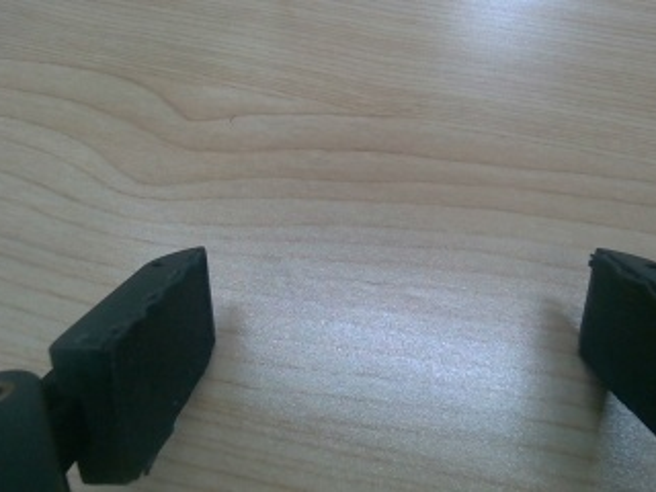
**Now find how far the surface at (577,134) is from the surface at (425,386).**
~88 millimetres

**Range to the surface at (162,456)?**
~95 millimetres

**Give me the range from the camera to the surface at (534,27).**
~149 millimetres

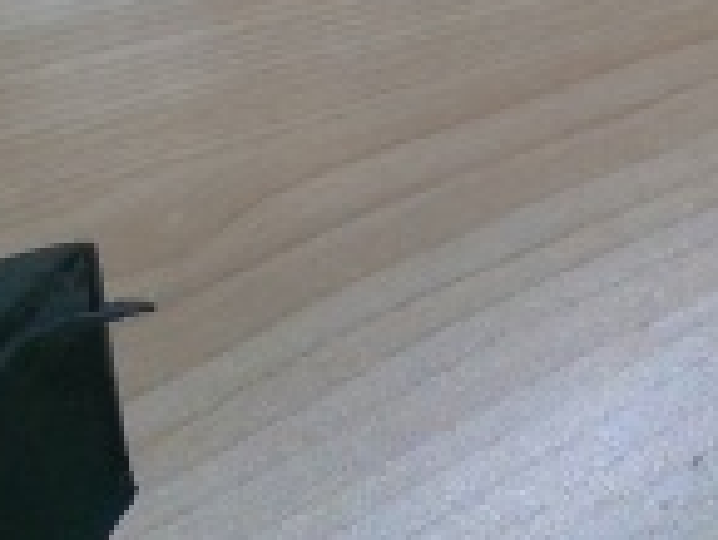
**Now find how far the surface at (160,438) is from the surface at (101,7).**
~93 millimetres

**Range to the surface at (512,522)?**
~153 millimetres

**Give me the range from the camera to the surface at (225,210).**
~185 millimetres

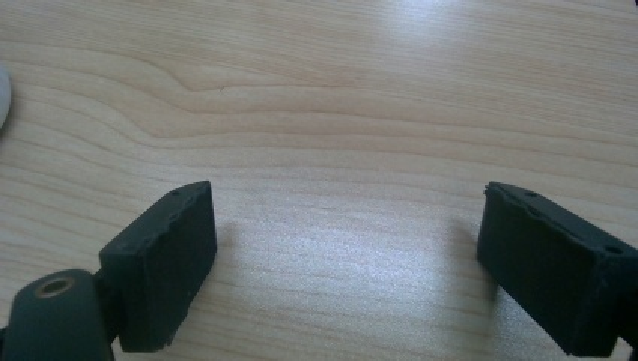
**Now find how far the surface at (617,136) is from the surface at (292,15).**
~145 millimetres

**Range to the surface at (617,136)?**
~123 millimetres

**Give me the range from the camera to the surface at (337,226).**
~107 millimetres

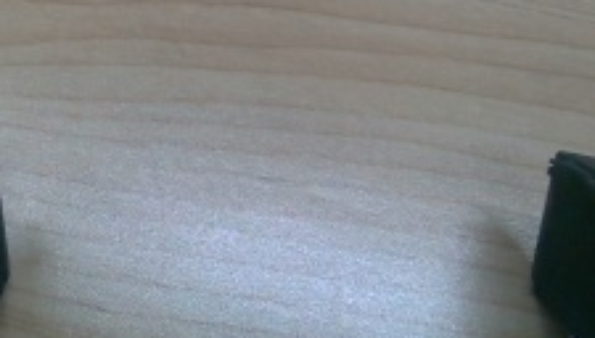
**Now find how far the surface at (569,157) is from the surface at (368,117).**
~40 millimetres

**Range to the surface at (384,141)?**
~115 millimetres

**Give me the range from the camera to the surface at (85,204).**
~102 millimetres

